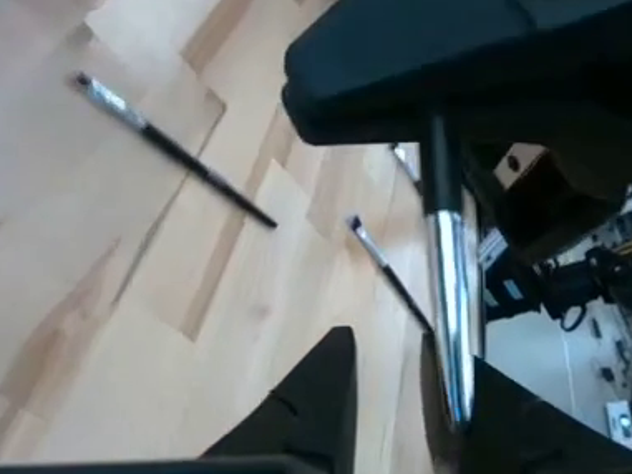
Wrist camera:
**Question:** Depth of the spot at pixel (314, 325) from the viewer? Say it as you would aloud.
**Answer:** thirty-four centimetres

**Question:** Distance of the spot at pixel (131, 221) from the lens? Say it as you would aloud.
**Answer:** twenty-six centimetres

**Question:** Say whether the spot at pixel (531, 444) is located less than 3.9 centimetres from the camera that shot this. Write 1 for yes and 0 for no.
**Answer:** 0

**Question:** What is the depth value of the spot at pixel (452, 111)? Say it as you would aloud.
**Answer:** nine centimetres

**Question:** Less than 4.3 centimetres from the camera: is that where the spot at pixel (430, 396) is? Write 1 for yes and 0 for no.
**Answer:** 0

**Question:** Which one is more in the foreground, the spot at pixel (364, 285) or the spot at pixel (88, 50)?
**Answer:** the spot at pixel (88, 50)

